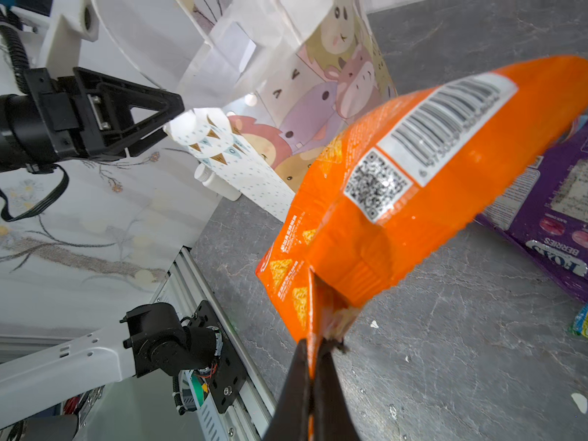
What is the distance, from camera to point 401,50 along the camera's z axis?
454 mm

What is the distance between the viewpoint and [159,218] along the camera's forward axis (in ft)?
2.154

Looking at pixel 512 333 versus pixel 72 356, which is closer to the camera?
pixel 512 333

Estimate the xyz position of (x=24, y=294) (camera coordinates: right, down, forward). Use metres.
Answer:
(-0.554, 0.141, 0.563)

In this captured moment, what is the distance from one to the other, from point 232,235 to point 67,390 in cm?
33.5

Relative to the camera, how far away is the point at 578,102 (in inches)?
2.27

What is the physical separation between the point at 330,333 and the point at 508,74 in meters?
0.091

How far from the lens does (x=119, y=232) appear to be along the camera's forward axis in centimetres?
62.1

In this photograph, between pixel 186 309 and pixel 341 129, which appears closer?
pixel 341 129

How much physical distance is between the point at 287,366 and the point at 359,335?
0.123 meters

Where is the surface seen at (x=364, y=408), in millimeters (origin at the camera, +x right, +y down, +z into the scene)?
(83, 204, 291)

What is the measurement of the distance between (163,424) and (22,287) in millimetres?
391

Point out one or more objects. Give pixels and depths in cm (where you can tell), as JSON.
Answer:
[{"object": "bag", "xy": [251, 179]}, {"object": "purple packet", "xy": [575, 213], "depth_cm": 20.1}, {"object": "counter", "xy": [465, 344], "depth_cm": 24.9}, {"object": "orange packet", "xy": [407, 183], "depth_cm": 7.3}]

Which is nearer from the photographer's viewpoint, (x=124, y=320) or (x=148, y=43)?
(x=124, y=320)

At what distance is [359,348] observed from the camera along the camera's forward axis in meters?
0.318

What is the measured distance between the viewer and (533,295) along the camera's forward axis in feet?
0.746

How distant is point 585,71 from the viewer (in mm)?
57

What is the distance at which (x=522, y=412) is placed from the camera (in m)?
0.209
